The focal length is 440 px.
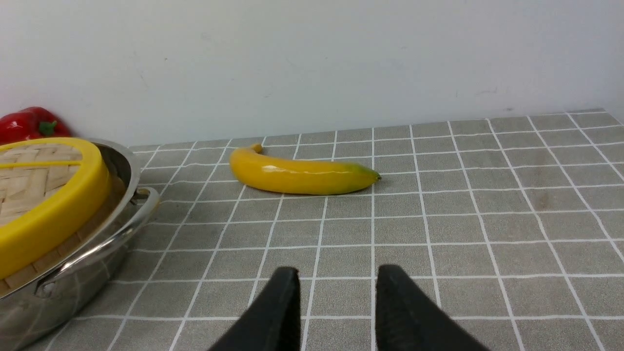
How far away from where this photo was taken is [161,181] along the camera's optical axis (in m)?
0.51

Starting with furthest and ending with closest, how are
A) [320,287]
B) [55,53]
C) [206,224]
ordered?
[55,53]
[206,224]
[320,287]

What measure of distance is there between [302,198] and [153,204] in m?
0.16

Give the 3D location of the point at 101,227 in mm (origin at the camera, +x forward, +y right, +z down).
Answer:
(306, -151, 30)

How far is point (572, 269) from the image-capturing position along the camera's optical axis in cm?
32.2

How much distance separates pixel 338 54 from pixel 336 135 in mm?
97

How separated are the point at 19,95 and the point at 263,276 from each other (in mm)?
460

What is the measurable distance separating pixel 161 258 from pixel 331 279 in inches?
6.18

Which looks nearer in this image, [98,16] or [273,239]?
[273,239]

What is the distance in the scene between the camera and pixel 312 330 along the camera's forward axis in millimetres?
304

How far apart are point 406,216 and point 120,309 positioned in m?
0.25

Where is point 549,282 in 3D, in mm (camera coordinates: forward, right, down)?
(314, 161, 70)

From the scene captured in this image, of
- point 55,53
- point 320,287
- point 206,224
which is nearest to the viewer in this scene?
point 320,287

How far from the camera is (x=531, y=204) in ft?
1.28

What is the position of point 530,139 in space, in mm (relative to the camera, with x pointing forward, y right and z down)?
(484, 228, -48)

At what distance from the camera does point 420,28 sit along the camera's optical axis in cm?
49.5

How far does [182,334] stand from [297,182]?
0.18m

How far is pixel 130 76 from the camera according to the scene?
555 mm

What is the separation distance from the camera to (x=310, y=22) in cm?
50.0

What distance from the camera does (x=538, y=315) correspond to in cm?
29.3

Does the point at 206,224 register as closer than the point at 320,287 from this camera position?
No

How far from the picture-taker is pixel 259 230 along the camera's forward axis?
410 millimetres

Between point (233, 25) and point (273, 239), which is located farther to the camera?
point (233, 25)
